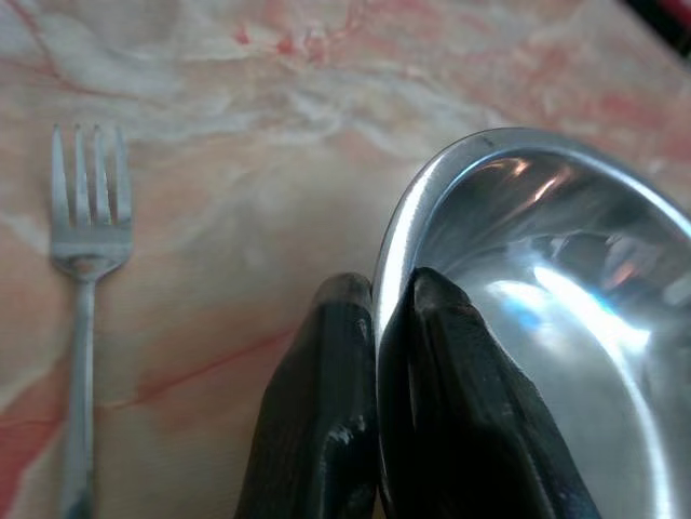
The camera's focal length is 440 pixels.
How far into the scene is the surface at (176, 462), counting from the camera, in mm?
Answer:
roughly 112 mm
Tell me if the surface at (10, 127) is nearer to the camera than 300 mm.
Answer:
yes
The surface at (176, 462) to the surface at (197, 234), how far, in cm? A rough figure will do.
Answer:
roughly 7 cm
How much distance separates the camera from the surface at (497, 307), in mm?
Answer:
roughly 160 mm
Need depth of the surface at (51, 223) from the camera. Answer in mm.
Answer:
roughly 136 mm
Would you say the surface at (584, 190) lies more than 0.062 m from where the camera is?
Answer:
yes
